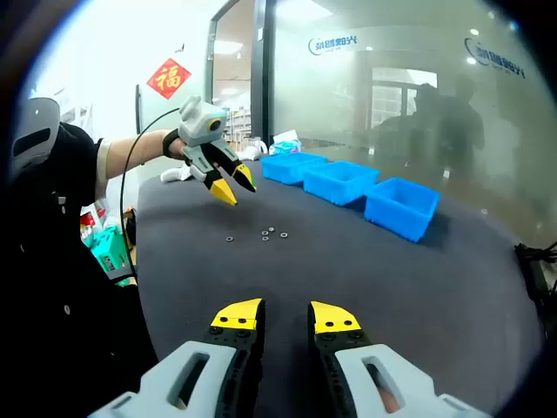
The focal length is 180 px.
Input: If I'm looking through this camera, how far away is the point at <280, 258>? Roughly is fine.
Output: around 0.22 m
Input: Estimate the distance between the camera and the washers located at <265, 233>. Roughly is fine.
Output: around 0.26 m
Input: By what amount is the point at <203, 185> deeper than the point at <365, 252>? Roughly is fine.
Output: around 0.24 m
Input: Which is nearer in depth, the red sign located at <170, 77> or the point at <378, 274>?
Output: the point at <378, 274>
Input: The point at <423, 240> or the point at <255, 88>, which one's closer?
Output: the point at <423, 240>
